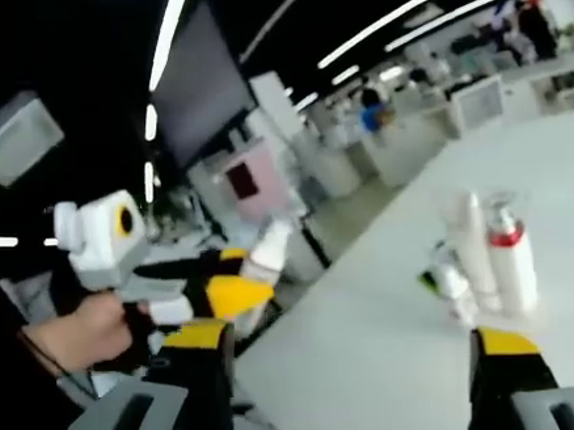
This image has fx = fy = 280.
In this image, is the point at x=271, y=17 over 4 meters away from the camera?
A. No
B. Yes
A.
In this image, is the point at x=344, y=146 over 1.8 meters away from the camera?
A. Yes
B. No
A.
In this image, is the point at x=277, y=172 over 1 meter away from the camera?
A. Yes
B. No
B.
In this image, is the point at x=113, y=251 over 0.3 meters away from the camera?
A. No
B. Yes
A.
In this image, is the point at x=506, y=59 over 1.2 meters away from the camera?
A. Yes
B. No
A.
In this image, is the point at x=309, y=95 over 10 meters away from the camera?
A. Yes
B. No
B.
